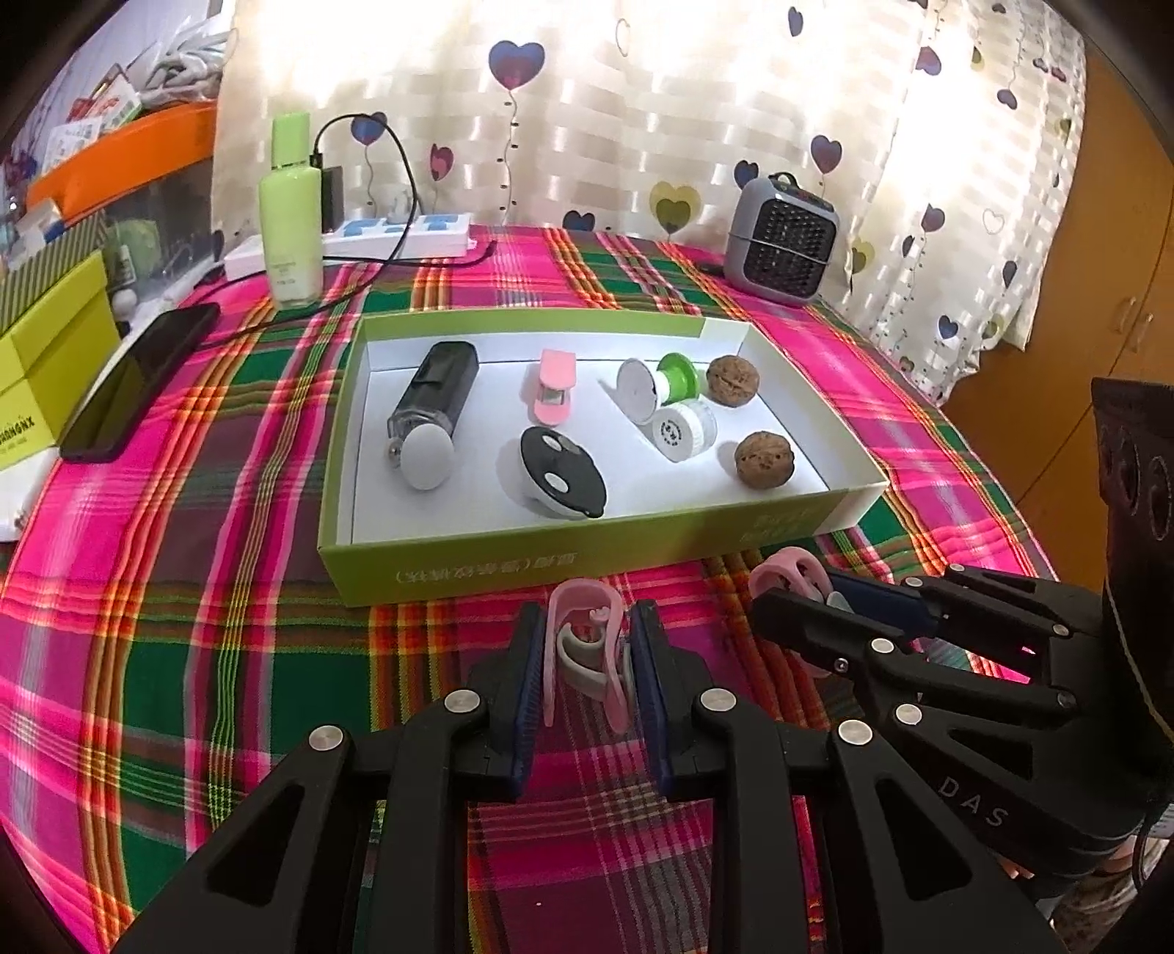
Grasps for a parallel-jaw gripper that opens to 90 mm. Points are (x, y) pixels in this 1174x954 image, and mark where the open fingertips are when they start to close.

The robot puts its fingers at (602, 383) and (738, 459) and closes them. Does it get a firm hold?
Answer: No

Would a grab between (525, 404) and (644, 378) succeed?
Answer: No

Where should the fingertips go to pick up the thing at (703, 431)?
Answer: [[605, 430], [709, 399]]

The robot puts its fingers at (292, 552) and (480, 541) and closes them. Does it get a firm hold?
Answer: No

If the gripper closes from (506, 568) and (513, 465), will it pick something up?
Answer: No

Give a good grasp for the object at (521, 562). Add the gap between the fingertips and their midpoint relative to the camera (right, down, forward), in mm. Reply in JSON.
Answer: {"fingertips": [[613, 509], [633, 626]], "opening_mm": 51, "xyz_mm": [13, 24, 163]}

